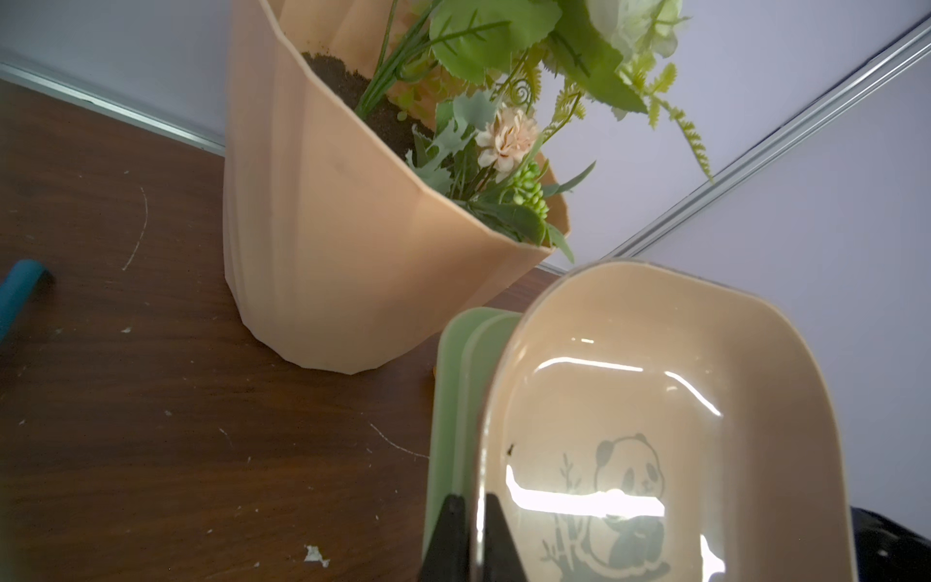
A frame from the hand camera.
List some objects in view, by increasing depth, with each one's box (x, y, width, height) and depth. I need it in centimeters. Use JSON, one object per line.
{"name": "beige flower pot", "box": [224, 0, 328, 373], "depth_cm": 14.2}
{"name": "artificial flower", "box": [475, 107, 64, 69], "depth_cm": 16.1}

